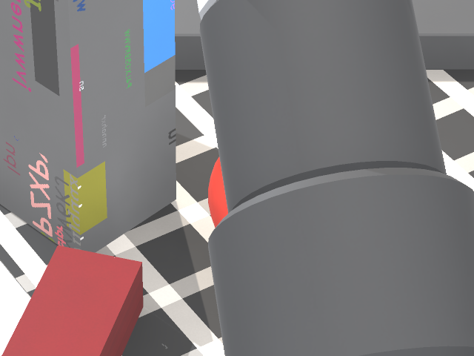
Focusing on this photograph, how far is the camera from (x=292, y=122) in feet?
1.47

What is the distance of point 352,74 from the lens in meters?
0.45

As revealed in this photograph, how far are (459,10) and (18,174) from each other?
0.24 meters

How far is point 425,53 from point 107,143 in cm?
20.0

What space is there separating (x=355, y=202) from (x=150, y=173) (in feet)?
1.33

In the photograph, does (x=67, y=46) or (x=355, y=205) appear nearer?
(x=355, y=205)

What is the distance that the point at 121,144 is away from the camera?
2.643ft

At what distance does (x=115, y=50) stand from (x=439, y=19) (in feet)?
0.71

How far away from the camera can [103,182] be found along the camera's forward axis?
809mm

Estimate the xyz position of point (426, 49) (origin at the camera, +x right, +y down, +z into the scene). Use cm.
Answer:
(9.2, -6.2, 92.4)

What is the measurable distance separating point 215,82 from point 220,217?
1.095 ft

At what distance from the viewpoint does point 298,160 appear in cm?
44.5

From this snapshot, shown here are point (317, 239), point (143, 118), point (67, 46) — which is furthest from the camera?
point (143, 118)

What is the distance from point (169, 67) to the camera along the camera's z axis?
0.81 metres

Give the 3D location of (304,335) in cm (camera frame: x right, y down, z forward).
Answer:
(1.5, 3.5, 42.6)

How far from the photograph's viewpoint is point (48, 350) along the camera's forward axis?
0.75 m

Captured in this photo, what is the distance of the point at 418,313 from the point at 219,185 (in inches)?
14.87

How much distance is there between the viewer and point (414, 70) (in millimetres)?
463

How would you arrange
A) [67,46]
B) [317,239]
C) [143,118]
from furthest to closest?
1. [143,118]
2. [67,46]
3. [317,239]

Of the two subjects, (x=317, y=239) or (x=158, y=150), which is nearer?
(x=317, y=239)

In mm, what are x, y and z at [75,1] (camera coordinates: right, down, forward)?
(-63, -68, 739)

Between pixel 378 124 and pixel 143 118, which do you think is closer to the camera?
pixel 378 124

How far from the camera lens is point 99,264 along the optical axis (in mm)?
787
